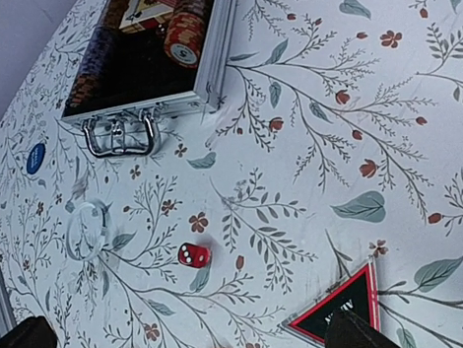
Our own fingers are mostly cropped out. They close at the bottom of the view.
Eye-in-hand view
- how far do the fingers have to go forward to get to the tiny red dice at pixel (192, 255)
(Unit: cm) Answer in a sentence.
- Measured along the approach axis, the fingertips are short of the tiny red dice at pixel (192, 255) by 12.0 centimeters.
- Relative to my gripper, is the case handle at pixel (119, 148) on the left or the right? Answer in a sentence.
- Compared with the jaws, the case handle at pixel (119, 148) is off to the left.
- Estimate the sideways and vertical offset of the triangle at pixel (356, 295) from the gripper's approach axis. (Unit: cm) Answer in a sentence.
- In the gripper frame, pointing the fingers straight at the triangle at pixel (356, 295) calls for a shift of 9.7 centimeters to the right and 4.9 centimeters down.
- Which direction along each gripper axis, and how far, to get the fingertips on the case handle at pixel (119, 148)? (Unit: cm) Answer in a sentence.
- In the end effector's own frame, reaching the case handle at pixel (119, 148) takes a move of 6.4 centimeters to the left, 3.7 centimeters down and 24.3 centimeters forward.
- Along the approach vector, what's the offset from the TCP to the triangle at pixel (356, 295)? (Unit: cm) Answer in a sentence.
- Depth-wise, along the approach, the triangle at pixel (356, 295) lies in front of the fingers by 5.5 centimeters.
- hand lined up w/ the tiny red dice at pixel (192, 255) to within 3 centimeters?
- nope
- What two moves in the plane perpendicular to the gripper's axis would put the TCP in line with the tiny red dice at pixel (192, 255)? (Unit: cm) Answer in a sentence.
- To center the tiny red dice at pixel (192, 255) on the tool axis, the gripper moves 0.5 centimeters to the right and 6.8 centimeters down.
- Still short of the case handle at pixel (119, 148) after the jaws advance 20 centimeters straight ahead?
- yep
